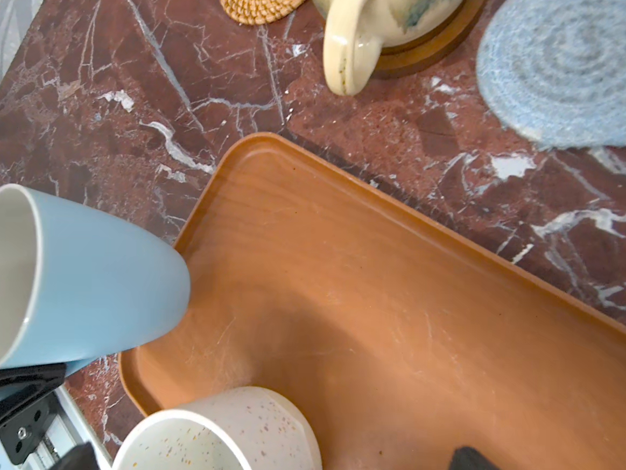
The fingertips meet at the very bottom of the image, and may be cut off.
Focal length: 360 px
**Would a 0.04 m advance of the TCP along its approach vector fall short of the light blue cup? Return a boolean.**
True

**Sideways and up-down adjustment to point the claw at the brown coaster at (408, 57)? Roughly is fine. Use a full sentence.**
The end effector points straight at the brown coaster at (408, 57) after shifting 0.10 m to the right and 0.09 m up.

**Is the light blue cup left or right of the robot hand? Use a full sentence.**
The light blue cup is positioned to the gripper's left.

